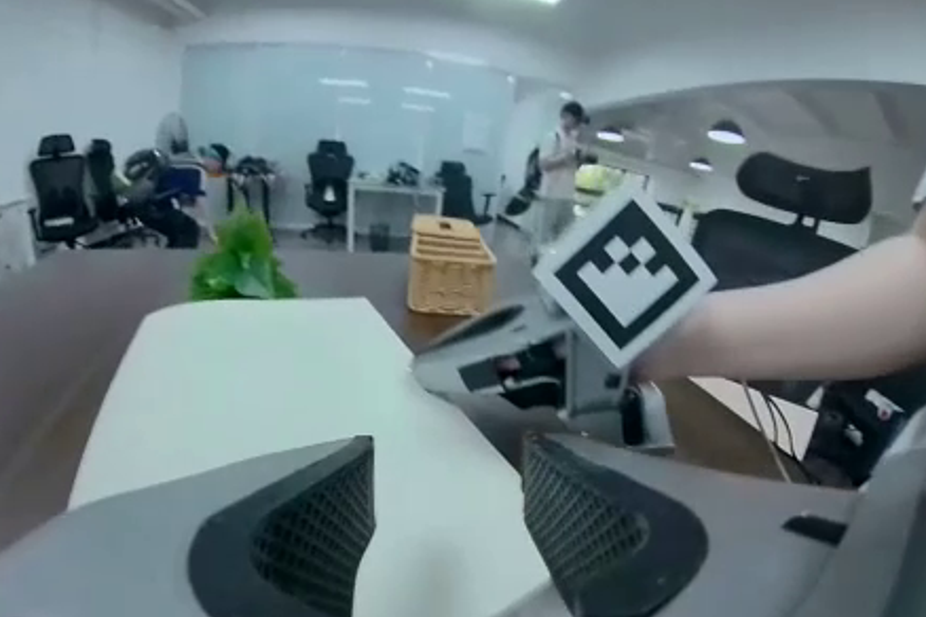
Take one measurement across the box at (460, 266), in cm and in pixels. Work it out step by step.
True size: about 12.6 cm
Endpoints: (410, 263), (494, 268)
Apparent size = sqrt((494 - 410)^2 + (268 - 263)^2) = 84 px
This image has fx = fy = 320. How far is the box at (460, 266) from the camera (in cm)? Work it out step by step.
Depth = focal length * true size / apparent size = 320 * 12.6 / 84 = 48.0 cm
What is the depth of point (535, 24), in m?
3.645
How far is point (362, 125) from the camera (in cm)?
374.4
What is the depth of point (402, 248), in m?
3.687
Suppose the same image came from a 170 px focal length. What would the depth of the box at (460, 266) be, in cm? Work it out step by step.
Depth = focal length * true size / apparent size = 170 * 12.6 / 84 = 25.5 cm
